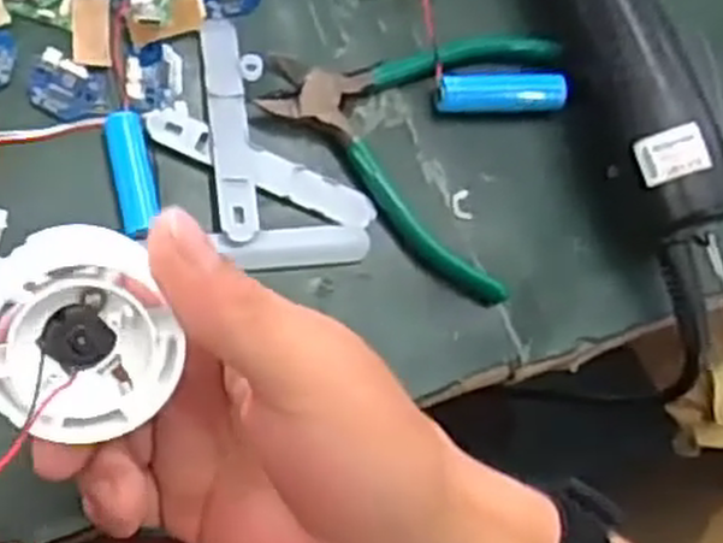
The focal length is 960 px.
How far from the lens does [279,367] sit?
24.9 centimetres

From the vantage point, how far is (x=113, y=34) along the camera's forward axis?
1.243 ft

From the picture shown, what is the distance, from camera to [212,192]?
37.1cm

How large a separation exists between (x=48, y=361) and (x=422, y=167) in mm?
201

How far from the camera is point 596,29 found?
410 millimetres

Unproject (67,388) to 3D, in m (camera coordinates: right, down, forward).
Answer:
(-0.080, 0.032, 0.251)

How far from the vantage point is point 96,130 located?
36.5 centimetres

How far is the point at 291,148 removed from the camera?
389 millimetres

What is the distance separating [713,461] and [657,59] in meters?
0.51

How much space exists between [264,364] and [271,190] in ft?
0.47

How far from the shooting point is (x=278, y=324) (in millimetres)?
251

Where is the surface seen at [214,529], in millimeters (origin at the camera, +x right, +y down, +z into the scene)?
(-48, 83, 304)

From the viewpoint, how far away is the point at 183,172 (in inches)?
14.75

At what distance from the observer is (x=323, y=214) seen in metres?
0.39

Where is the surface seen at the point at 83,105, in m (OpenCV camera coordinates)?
(-0.110, -0.066, 0.369)
